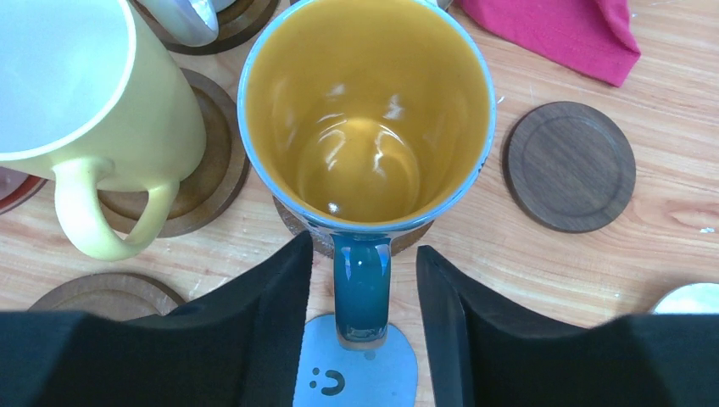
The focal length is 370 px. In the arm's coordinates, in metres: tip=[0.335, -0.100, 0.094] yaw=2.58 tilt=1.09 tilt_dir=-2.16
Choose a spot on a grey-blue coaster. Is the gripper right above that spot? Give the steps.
Grey-blue coaster: at (345, 377)
Where the gripper would land: (364, 252)
Error right in the picture ≈ -0.005 m
Error up in the picture ≈ -0.067 m
Picture right, in the arm's axes = (cos(yaw), sin(yaw)) = (cos(2.58), sin(2.58)) = (-0.846, 0.533)
Picture up, in the arm's axes = (-sin(yaw), cos(yaw)) = (-0.533, -0.846)
Move = error right × picture right + error up × picture up = -0.005 × (-0.846, 0.533) + (-0.067) × (-0.533, -0.846) = (0.040, 0.054) m
Target = tip + move = (0.335, -0.100) + (0.040, 0.054) = (0.375, -0.046) m
Length of the move = √(0.040² + 0.054²) = 0.067 m
Lined up (within 0.02 m)? 0.067 ≥ 0.02, so no
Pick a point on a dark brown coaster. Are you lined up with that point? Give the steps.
Dark brown coaster: at (570, 167)
Where the gripper would land: (364, 252)
Error right in the picture ≈ 0.139 m
Error up in the picture ≈ 0.067 m
Picture right, in the arm's axes = (cos(yaw), sin(yaw)) = (cos(2.58), sin(2.58)) = (-0.846, 0.533)
Picture up, in the arm's axes = (-sin(yaw), cos(yaw)) = (-0.533, -0.846)
Move = error right × picture right + error up × picture up = 0.139 × (-0.846, 0.533) + 0.067 × (-0.533, -0.846) = (-0.153, 0.017) m
Target = tip + move = (0.335, -0.100) + (-0.153, 0.017) = (0.182, -0.083) m
Length of the move = √((-0.153)² + 0.017²) = 0.154 m
Lined up (within 0.02 m)? 0.154 ≥ 0.02, so no
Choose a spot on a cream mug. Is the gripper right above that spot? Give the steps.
Cream mug: at (103, 126)
Where the gripper would land: (364, 252)
Error right in the picture ≈ -0.095 m
Error up in the picture ≈ 0.040 m
Picture right, in the arm's axes = (cos(yaw), sin(yaw)) = (cos(2.58), sin(2.58)) = (-0.846, 0.533)
Picture up, in the arm's axes = (-sin(yaw), cos(yaw)) = (-0.533, -0.846)
Move = error right × picture right + error up × picture up = -0.095 × (-0.846, 0.533) + 0.040 × (-0.533, -0.846) = (0.059, -0.084) m
Target = tip + move = (0.335, -0.100) + (0.059, -0.084) = (0.394, -0.184) m
Length of the move = √(0.059² + (-0.084)²) = 0.103 m
Lined up (within 0.02 m)? 0.103 ≥ 0.02, so no
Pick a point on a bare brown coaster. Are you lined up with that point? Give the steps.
Bare brown coaster: at (118, 296)
Where the gripper would land: (364, 252)
Error right in the picture ≈ -0.139 m
Error up in the picture ≈ -0.023 m
Picture right, in the arm's axes = (cos(yaw), sin(yaw)) = (cos(2.58), sin(2.58)) = (-0.846, 0.533)
Picture up, in the arm's axes = (-sin(yaw), cos(yaw)) = (-0.533, -0.846)
Move = error right × picture right + error up × picture up = -0.139 × (-0.846, 0.533) + (-0.023) × (-0.533, -0.846) = (0.130, -0.055) m
Target = tip + move = (0.335, -0.100) + (0.130, -0.055) = (0.465, -0.155) m
Length of the move = √(0.130² + (-0.055)²) = 0.141 m
Lined up (within 0.02 m)? 0.141 ≥ 0.02, so no
